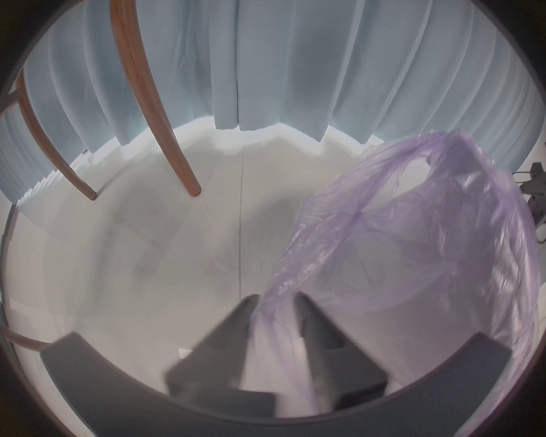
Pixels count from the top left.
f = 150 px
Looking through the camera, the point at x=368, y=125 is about 353 mm away.
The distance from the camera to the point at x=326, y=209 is 264 mm.
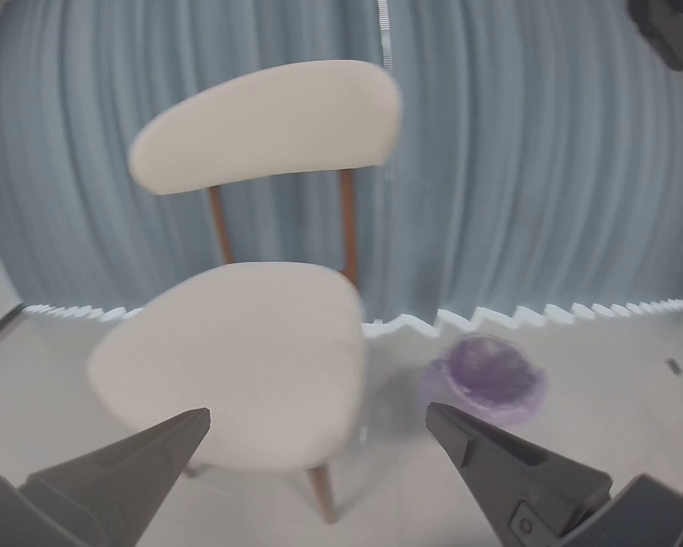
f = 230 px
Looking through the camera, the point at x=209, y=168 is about 373 mm away.
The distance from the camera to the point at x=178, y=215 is 719 mm.
